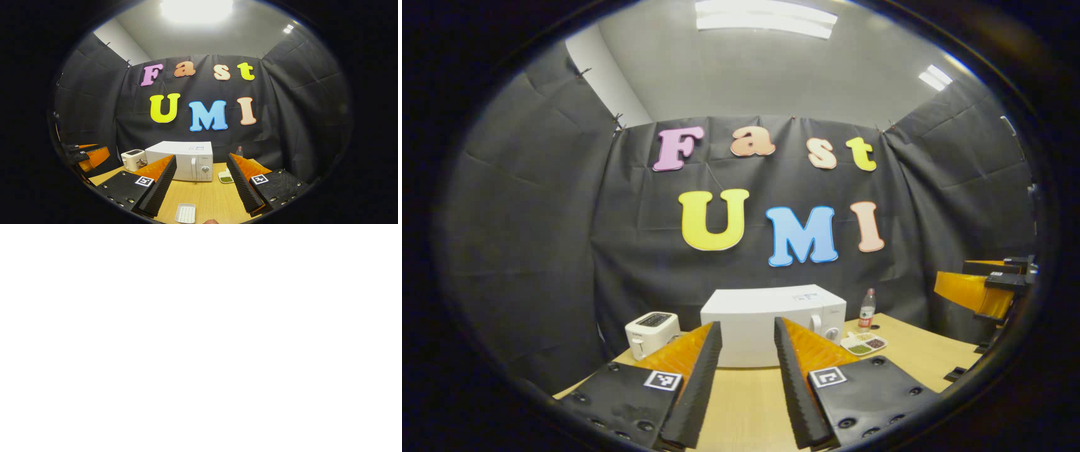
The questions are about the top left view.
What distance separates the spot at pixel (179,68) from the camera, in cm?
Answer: Approximately 102.8 cm
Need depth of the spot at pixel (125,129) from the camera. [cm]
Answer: Approximately 84.9 cm
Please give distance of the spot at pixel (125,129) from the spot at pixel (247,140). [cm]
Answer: Approximately 124.5 cm
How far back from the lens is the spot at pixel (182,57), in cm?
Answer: Approximately 107.1 cm
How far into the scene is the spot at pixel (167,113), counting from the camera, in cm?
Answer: Approximately 93.1 cm
